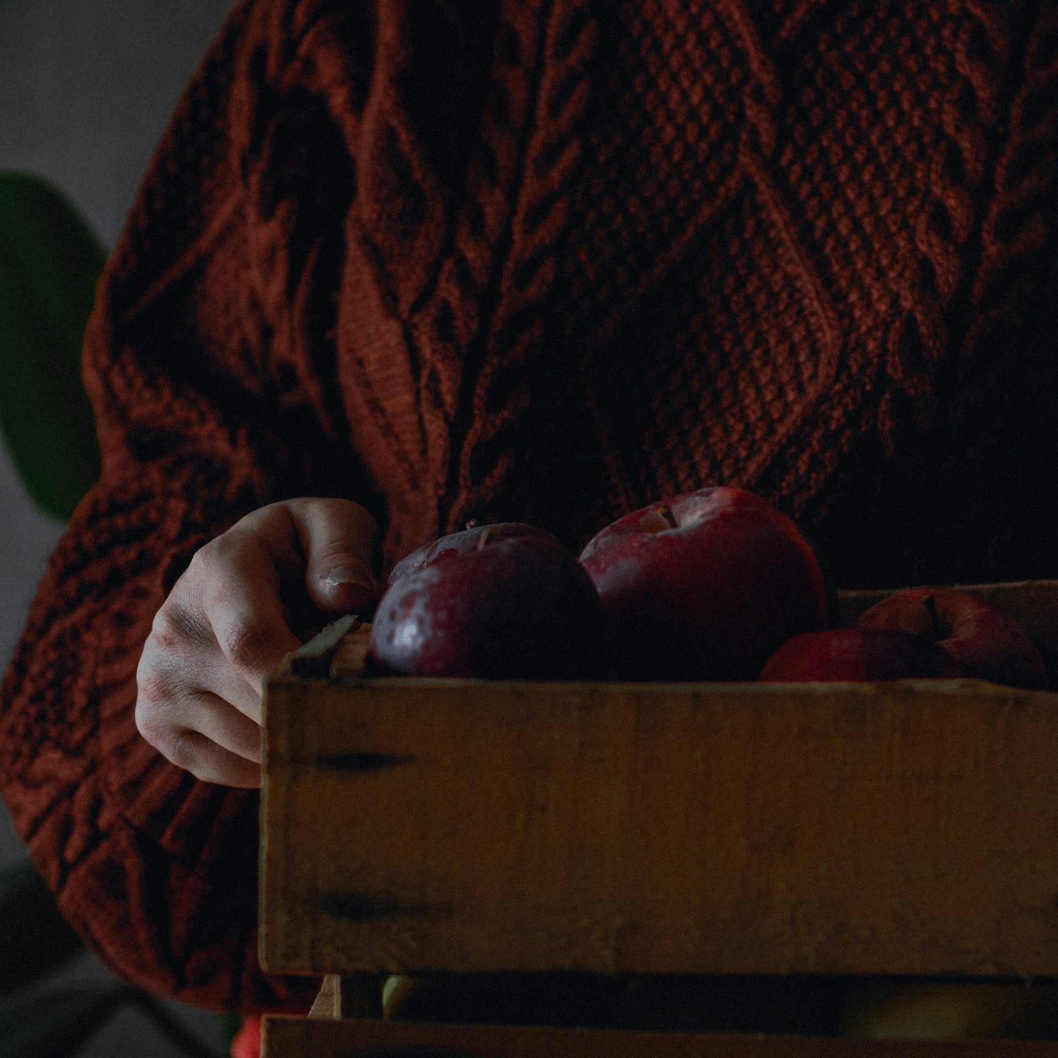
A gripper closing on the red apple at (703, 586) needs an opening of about 76 millimetres.
